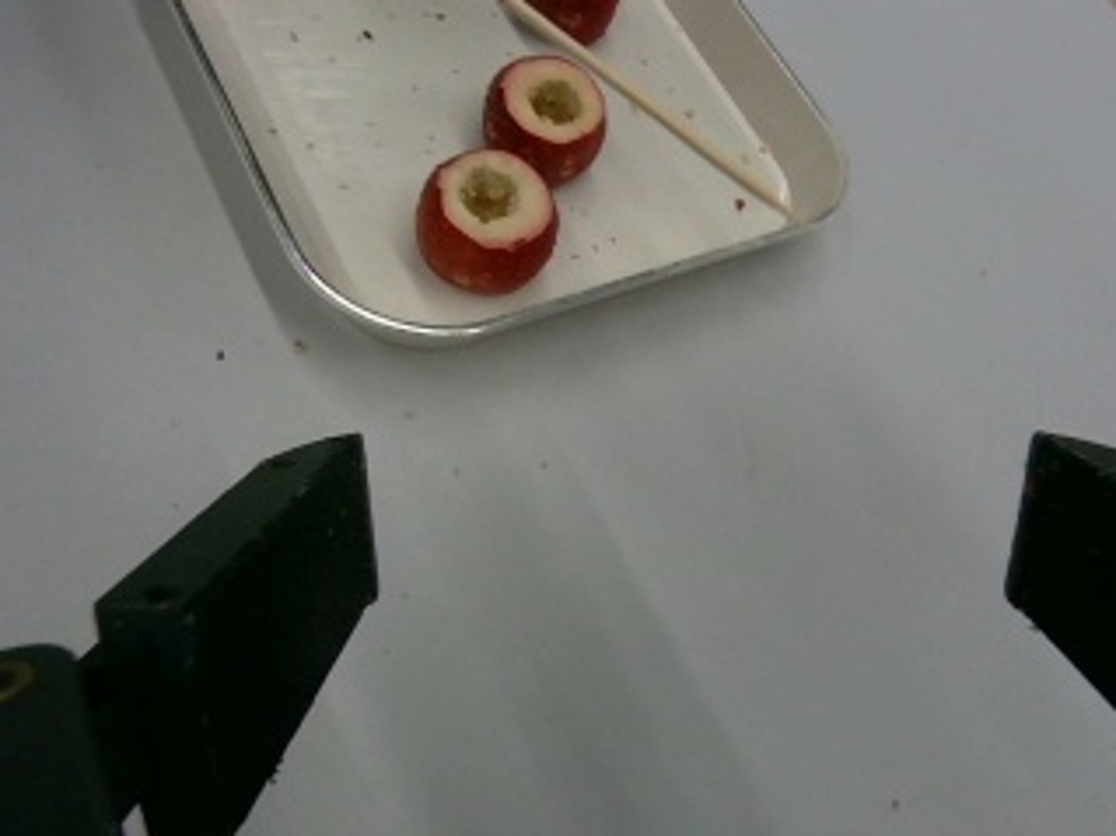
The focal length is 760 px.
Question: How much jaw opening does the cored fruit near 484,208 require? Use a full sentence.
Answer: For the cored fruit near 484,208, the width is 29 mm.

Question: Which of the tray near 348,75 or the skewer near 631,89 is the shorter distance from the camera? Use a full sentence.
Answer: Comparing the tray near 348,75 with the skewer near 631,89, the nearer to the camera is the tray.

